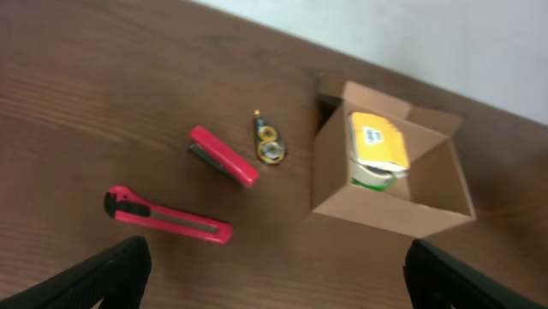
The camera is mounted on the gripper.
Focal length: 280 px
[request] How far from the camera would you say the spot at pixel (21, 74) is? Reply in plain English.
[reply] From where the picture was taken, the spot at pixel (21, 74) is about 35.2 cm away.
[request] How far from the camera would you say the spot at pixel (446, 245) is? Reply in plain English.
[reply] From where the picture was taken, the spot at pixel (446, 245) is about 44.7 cm away.
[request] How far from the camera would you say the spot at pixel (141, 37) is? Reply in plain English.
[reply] From where the picture was taken, the spot at pixel (141, 37) is about 45.2 cm away.
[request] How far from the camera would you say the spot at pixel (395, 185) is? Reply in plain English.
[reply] From where the picture was taken, the spot at pixel (395, 185) is about 47.4 cm away.
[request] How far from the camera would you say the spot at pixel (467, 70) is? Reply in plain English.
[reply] From where the picture was taken, the spot at pixel (467, 70) is about 66.2 cm away.
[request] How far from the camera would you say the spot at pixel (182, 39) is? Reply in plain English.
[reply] From where the picture was taken, the spot at pixel (182, 39) is about 48.0 cm away.
